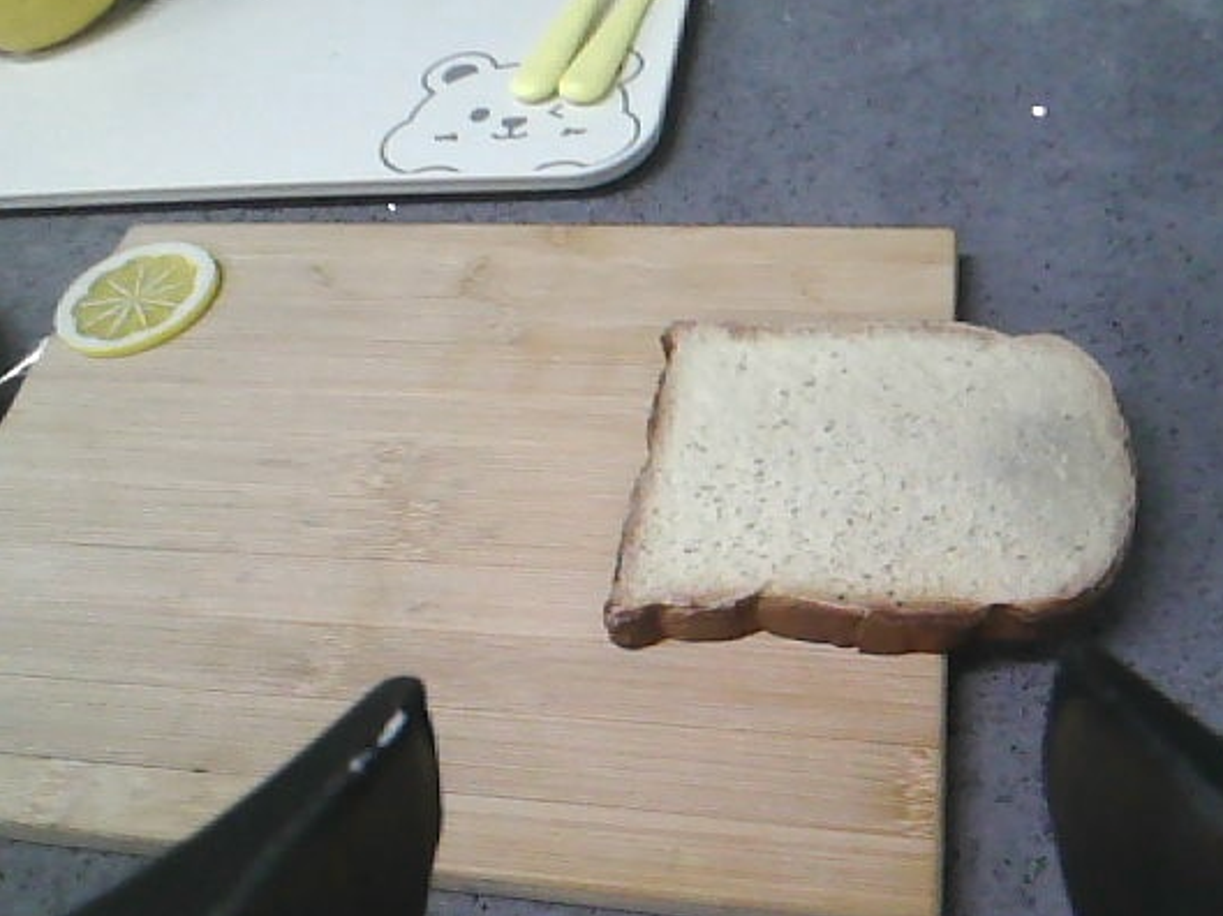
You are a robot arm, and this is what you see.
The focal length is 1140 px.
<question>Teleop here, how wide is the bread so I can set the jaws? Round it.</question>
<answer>5 inches</answer>
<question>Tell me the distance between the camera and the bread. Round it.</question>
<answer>12 inches</answer>
